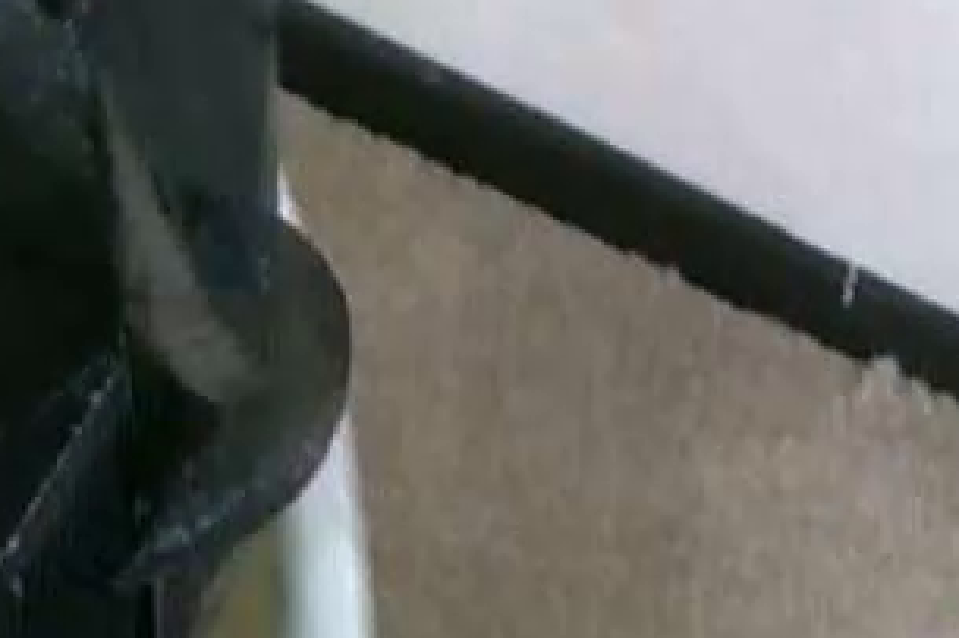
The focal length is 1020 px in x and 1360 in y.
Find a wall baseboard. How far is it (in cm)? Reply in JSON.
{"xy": [347, 70], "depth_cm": 52.4}
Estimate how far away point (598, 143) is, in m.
0.528
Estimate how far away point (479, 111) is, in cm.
52.9
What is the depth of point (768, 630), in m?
0.513
